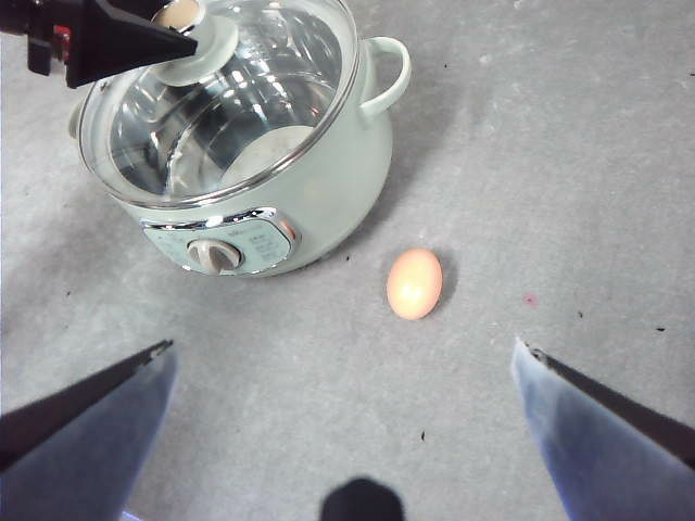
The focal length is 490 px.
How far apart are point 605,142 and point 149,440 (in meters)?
0.431

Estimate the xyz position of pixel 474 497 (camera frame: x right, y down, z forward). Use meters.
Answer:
(0.080, 0.161, 0.332)

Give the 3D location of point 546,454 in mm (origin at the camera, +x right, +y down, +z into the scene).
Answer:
(45, 47, 117)

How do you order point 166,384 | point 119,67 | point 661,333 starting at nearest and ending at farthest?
1. point 166,384
2. point 119,67
3. point 661,333

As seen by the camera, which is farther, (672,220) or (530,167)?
(530,167)

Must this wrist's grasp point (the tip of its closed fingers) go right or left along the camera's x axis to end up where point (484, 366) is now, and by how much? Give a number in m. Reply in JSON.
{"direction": "right", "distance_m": 0.097}

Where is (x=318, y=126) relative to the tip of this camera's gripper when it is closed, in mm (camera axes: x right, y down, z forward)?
(-26, -118, 204)

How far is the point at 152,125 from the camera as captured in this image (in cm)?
44.1

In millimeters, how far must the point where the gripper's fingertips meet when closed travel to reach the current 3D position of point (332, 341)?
279

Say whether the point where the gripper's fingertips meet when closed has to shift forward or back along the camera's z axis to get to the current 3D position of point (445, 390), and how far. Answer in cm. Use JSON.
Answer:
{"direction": "forward", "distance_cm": 23.5}

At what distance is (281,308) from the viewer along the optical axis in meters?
0.435

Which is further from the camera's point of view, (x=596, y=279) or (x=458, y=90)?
(x=458, y=90)

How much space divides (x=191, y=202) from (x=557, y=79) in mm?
356

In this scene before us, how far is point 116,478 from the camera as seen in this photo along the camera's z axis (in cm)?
10.1

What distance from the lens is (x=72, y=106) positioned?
0.649 m

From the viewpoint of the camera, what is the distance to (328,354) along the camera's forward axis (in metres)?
0.405

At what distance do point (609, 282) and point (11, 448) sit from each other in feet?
1.261

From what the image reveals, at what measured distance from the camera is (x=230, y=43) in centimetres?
35.1

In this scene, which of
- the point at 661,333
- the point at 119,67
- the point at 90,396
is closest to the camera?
the point at 90,396

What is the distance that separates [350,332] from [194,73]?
0.230m

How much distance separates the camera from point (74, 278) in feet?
1.681

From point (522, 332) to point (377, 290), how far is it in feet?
0.399

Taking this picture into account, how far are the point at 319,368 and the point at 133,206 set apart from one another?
0.189 metres

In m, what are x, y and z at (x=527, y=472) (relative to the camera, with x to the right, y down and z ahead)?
(0.115, 0.144, 0.331)

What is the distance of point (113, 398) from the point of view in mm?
97

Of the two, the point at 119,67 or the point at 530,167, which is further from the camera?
the point at 530,167

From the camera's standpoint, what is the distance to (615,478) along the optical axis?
0.308 feet
